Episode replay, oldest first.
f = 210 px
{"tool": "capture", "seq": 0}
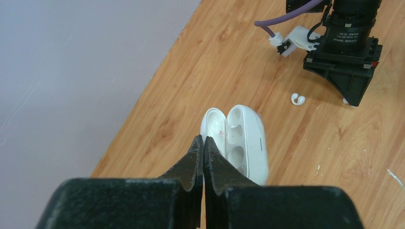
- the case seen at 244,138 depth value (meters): 0.14
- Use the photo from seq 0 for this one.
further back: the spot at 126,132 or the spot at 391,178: spot at 126,132
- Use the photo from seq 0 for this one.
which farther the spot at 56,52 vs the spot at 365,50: spot at 56,52
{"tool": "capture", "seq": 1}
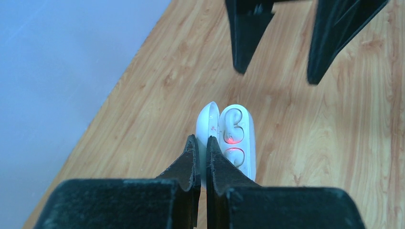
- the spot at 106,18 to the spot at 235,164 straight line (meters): 0.53
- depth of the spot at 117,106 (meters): 0.54
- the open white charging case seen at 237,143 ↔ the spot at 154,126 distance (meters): 0.37
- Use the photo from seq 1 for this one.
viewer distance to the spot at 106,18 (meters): 0.51
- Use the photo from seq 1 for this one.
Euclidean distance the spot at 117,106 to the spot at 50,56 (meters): 0.18
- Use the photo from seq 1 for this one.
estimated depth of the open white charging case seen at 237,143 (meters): 0.15
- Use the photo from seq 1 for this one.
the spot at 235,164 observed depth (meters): 0.14
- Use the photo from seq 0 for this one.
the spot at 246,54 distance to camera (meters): 0.52
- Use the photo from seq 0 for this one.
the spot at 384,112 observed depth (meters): 0.36
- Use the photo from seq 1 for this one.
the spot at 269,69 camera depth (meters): 0.49
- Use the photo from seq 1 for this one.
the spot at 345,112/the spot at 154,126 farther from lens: spot at 154,126
